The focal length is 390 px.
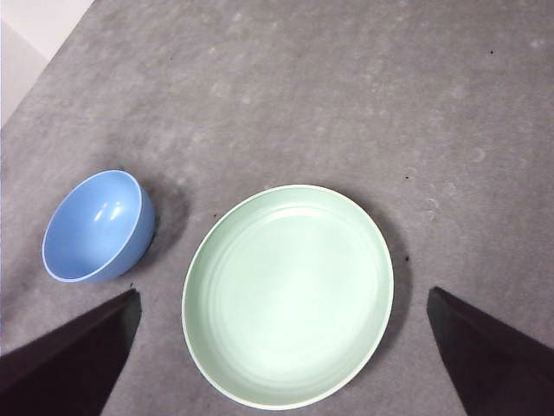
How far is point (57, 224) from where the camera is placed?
46.5cm

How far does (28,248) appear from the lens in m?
0.54

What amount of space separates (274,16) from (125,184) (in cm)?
32.0

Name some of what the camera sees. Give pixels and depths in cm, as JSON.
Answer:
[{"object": "plate", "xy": [287, 295], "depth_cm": 35.9}, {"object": "bowl", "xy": [98, 225], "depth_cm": 48.7}]

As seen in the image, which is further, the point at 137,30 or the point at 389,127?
the point at 137,30

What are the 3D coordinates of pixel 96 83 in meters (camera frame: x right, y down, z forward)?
(-0.322, -0.212, 0.674)

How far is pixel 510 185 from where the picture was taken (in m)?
0.33

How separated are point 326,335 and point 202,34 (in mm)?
505

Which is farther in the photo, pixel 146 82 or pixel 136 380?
pixel 146 82

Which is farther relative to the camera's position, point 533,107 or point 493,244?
point 533,107

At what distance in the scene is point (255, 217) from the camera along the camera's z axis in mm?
400

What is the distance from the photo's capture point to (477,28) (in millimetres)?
423

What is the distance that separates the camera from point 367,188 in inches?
15.19

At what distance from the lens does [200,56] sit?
1.948 ft

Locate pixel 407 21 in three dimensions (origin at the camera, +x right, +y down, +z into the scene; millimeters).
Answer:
(146, -220, 466)

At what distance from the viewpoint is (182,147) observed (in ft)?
1.69

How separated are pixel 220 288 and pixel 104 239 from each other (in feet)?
0.62

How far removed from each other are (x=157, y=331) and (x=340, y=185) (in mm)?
240
